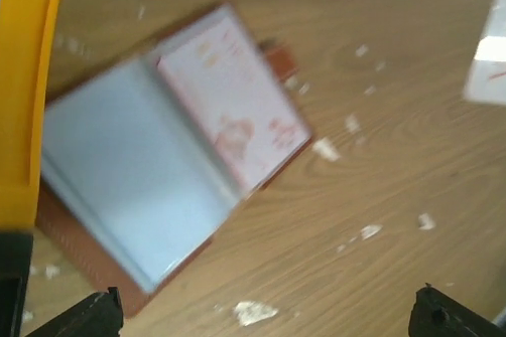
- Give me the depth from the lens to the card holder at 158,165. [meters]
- 0.199 m
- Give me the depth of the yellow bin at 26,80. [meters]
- 0.146 m
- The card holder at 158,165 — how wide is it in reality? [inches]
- 3.9 in
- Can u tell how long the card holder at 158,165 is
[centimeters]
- 15.4 cm
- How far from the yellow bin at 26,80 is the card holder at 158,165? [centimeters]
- 7.1 cm
